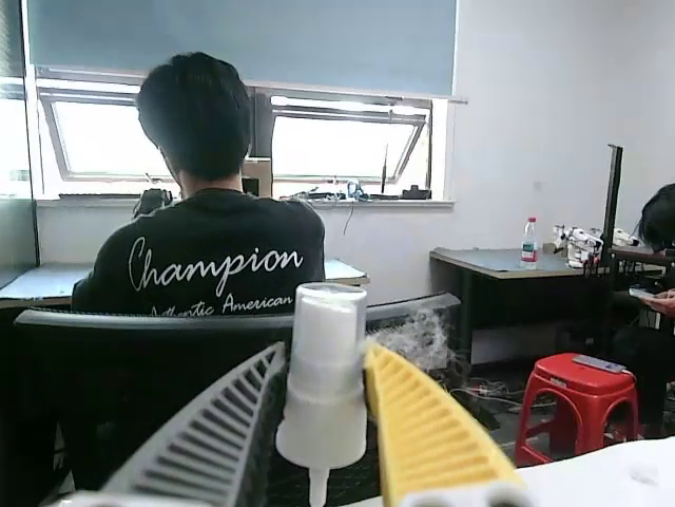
1. What's the camera's distance to point column 401, row 47? Report lengths in m.
2.39 m.
2. Estimate the distance that separates point column 135, row 55 and point column 80, row 48. Report lengths in m.
0.22 m.
3. Straight-line distance, point column 401, row 47 to point column 624, row 29? Report lengths in m.
1.47 m.
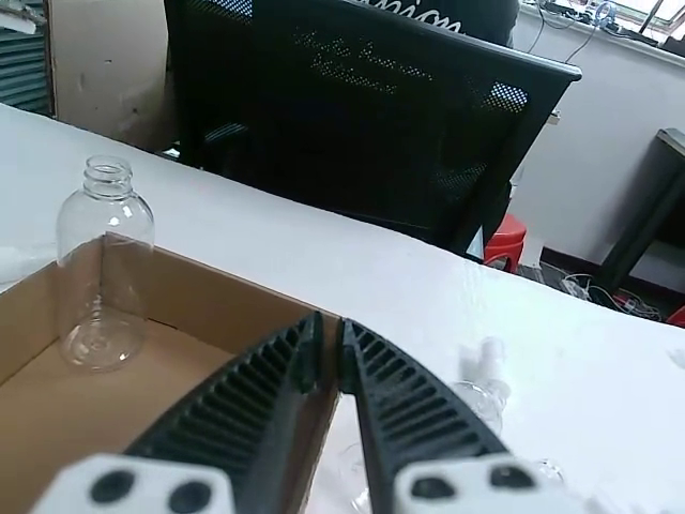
4. What's the camera's distance to point column 252, row 275? Report lengths in m.
0.36 m.
5. Estimate the distance that separates the black chair at column 365, row 118 and point column 252, row 275. Report lengths in m.
0.30 m.
6. Straight-line distance, point column 663, row 77 to point column 93, row 380? Report lengths in m.
1.88 m.
